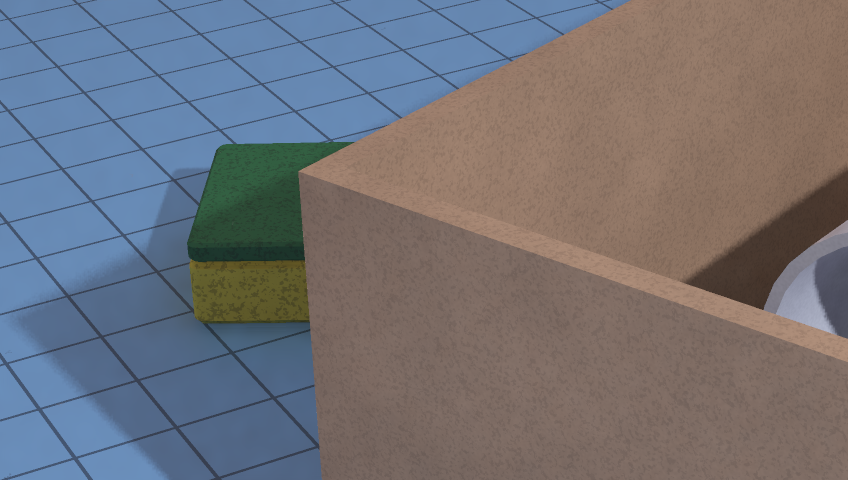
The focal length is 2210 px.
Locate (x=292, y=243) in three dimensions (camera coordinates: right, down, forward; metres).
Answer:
(-0.037, 0.001, 0.621)

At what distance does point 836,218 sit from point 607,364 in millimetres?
227

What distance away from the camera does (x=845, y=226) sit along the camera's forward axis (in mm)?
460

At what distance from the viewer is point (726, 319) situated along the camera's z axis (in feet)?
1.261

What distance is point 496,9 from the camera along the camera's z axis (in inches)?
33.26

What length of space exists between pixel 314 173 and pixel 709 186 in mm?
149

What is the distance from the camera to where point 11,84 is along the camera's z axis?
800 mm

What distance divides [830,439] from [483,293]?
0.252 feet

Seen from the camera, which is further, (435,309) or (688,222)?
(688,222)

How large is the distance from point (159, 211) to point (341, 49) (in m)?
0.140

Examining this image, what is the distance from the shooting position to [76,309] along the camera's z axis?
0.647m

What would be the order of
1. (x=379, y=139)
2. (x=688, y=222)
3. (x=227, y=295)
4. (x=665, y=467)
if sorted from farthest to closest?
(x=227, y=295) → (x=688, y=222) → (x=379, y=139) → (x=665, y=467)

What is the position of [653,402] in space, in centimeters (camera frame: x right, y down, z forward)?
(4.2, 3.0, 40.4)

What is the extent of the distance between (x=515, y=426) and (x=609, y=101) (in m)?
0.110

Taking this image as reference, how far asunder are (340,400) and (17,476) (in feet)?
0.457

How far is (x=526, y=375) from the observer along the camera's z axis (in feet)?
1.389

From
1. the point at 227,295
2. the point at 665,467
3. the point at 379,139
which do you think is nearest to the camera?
the point at 665,467

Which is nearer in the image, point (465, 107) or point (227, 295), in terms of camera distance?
point (465, 107)

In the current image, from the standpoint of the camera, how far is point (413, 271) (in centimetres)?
43.3

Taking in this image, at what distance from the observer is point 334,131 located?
751mm

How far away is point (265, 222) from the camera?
63.3cm

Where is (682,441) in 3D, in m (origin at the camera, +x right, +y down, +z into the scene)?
(0.047, 0.037, 0.402)
